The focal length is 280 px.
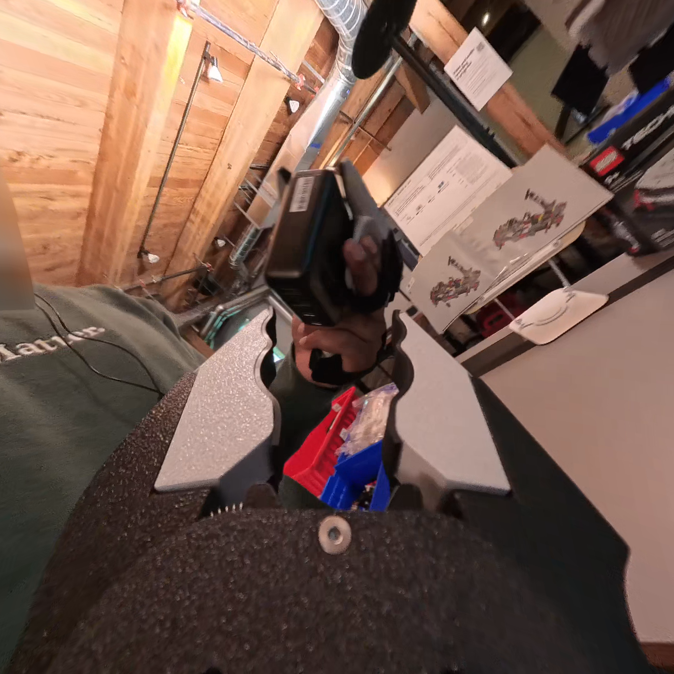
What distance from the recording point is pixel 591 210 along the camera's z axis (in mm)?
608

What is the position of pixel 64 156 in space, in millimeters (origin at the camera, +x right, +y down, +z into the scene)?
(-2092, -1384, 2168)

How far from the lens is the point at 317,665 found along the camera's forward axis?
3.7 cm

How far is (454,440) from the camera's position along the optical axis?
0.071m

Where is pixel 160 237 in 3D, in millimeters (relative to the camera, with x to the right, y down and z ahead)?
(-2313, -1305, 3708)

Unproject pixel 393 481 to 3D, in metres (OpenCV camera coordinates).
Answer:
(0.117, 0.298, 0.582)

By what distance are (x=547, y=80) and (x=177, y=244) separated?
21.279 feet

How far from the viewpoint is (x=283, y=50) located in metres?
2.613

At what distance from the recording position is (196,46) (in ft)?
7.508

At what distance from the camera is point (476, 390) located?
0.086 m

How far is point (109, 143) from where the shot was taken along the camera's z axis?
7.424 feet

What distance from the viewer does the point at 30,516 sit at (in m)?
0.209

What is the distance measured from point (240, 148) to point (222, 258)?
1.911 metres

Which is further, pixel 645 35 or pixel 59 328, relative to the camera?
pixel 645 35

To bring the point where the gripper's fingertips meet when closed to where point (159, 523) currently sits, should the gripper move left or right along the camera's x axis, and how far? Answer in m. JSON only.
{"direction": "left", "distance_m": 0.034}

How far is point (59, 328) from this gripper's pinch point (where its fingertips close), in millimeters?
316

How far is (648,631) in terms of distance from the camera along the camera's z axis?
0.836 feet

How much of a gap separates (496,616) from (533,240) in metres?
0.815

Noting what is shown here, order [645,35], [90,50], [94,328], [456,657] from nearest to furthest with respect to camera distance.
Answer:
[456,657] → [94,328] → [645,35] → [90,50]

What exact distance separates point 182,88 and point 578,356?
3.431m

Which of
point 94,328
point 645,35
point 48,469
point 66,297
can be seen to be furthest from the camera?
point 645,35

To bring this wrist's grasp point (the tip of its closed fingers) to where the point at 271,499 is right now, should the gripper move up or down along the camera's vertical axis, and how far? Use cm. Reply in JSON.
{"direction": "down", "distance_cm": 4.8}

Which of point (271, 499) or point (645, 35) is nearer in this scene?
point (271, 499)

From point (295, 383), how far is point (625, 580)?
14.79 inches

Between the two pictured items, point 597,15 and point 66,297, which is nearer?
point 66,297

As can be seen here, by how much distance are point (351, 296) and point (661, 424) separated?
46.3cm

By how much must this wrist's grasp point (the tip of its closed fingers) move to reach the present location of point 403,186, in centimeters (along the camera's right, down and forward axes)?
(21.0, -45.9, 73.5)
